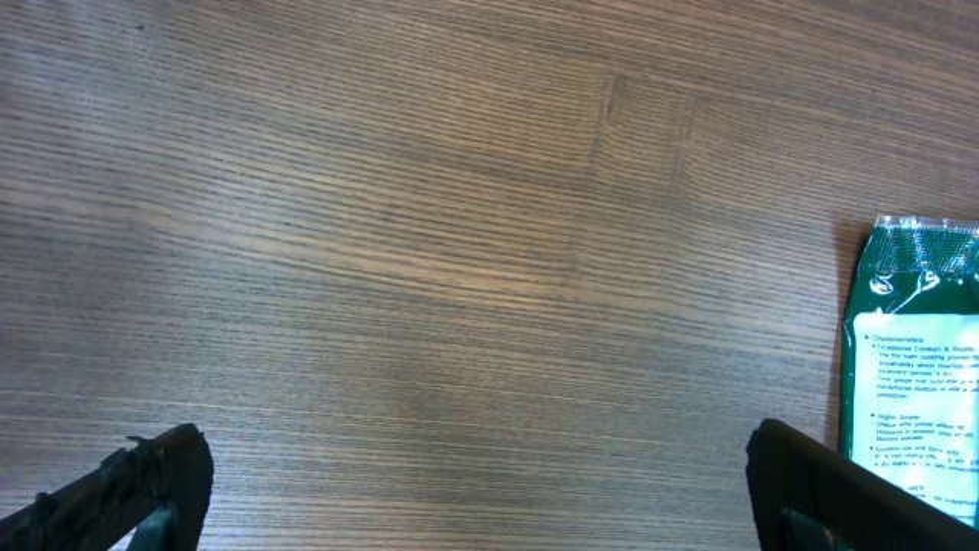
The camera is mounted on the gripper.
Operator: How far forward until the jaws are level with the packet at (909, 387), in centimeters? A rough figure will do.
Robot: 12 cm.
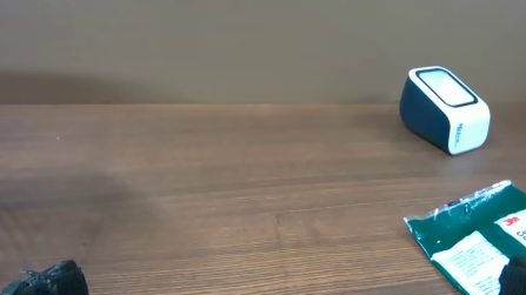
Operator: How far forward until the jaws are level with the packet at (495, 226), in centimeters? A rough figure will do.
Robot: 22 cm.
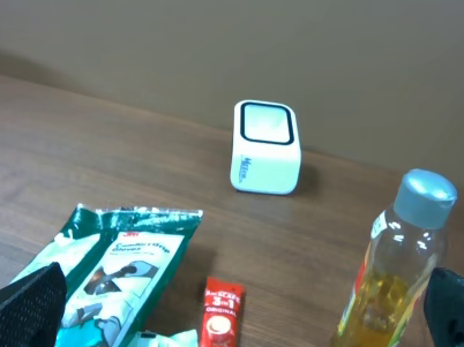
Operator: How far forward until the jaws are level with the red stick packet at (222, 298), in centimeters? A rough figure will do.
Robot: 16 cm.
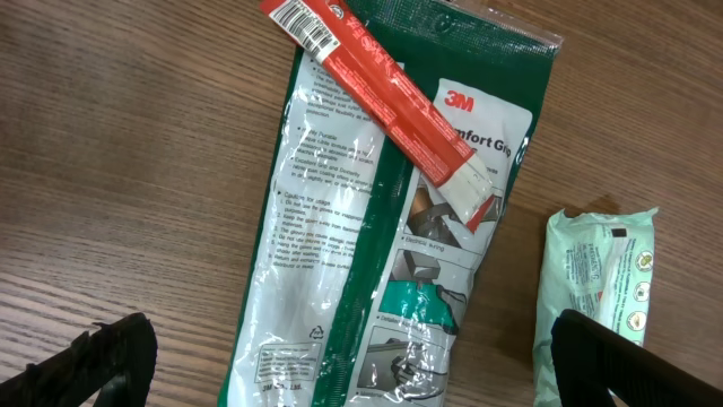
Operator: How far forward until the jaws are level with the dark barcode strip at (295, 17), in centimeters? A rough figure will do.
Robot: 12 cm.
